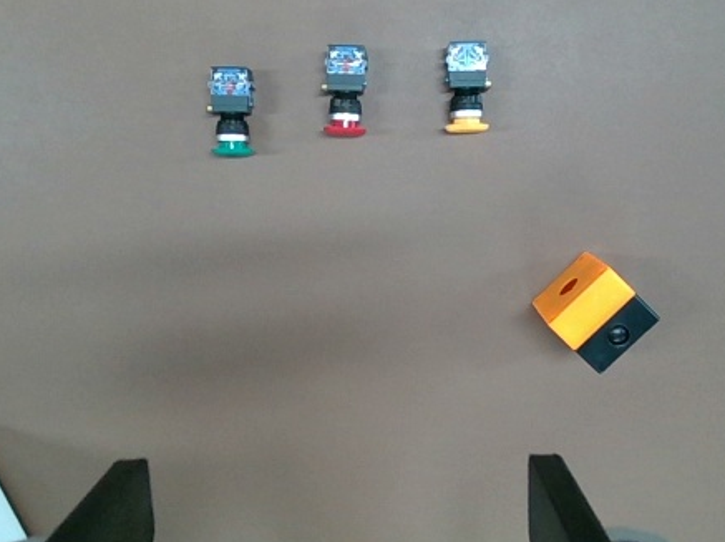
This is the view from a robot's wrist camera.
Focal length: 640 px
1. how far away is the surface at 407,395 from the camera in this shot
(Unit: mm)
roughly 645 mm
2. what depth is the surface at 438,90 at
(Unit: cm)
roughly 57.7 cm
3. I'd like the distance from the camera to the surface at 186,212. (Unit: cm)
roughly 61.7 cm
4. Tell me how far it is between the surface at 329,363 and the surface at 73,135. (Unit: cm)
roughly 32.8 cm
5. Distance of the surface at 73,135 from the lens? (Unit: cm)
roughly 60.6 cm
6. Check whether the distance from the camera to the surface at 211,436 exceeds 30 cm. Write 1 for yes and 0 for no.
1
